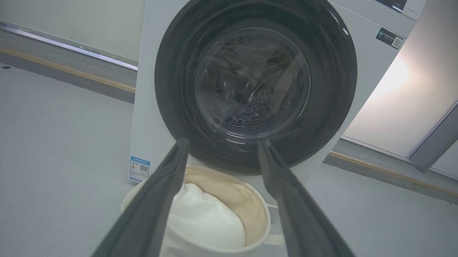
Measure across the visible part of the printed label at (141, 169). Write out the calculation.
Real span ≈ 7.1 cm
Edge pixels: (129, 168), (149, 170)
Span in the image = sqrt((149 - 129)^2 + (170 - 168)^2) = 20 px
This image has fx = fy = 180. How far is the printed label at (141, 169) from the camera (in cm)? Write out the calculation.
Distance from the camera = focal length * real span / span in the image = 180 * 7.1 / 20 = 63.9 cm
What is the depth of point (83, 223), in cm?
51.1
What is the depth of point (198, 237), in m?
0.484
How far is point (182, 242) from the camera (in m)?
0.355
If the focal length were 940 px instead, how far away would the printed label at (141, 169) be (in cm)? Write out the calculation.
Distance from the camera = focal length * real span / span in the image = 940 * 7.1 / 20 = 333.7 cm
